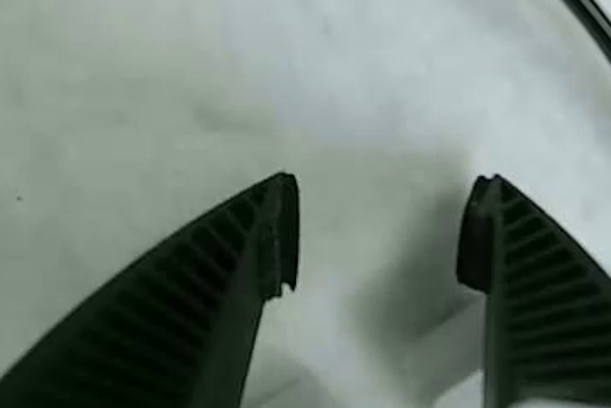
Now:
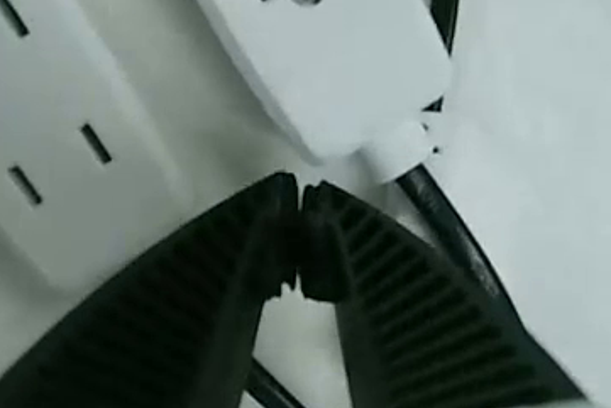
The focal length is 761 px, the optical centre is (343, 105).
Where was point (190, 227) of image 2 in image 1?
on the gripper
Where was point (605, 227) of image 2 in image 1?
out of view
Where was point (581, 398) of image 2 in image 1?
on the gripper
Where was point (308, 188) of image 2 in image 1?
on the gripper
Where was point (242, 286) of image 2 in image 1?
on the gripper
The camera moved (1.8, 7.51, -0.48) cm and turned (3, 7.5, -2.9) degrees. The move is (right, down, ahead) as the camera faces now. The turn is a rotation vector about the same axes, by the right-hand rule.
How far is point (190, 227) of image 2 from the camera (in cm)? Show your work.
Match in image 1: it moves with the camera, so can't triangulate
Depth by eye ≈ 11.5 cm
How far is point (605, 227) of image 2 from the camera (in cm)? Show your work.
Match in image 1: out of view, so can't triangulate
Depth by eye ≈ 15.4 cm
